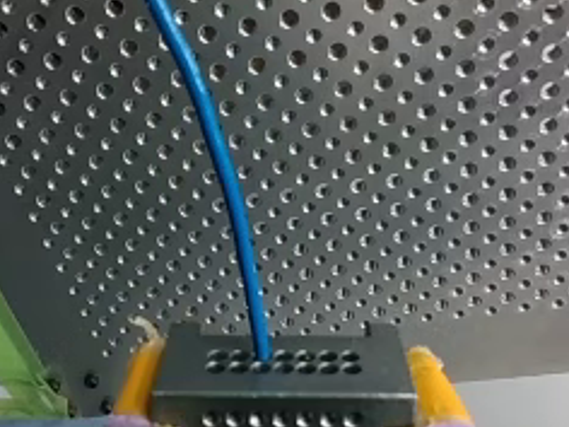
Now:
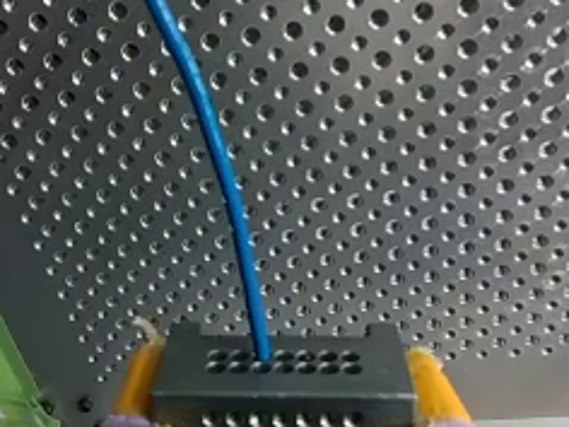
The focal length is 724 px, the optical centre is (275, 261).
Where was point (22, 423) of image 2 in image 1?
[29, 402]
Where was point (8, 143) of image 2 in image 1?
out of view
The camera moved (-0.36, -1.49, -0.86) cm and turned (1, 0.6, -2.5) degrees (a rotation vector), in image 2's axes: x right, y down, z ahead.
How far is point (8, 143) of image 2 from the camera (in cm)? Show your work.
In image 1: out of view, so can't triangulate
Depth by eye: about 39.5 cm
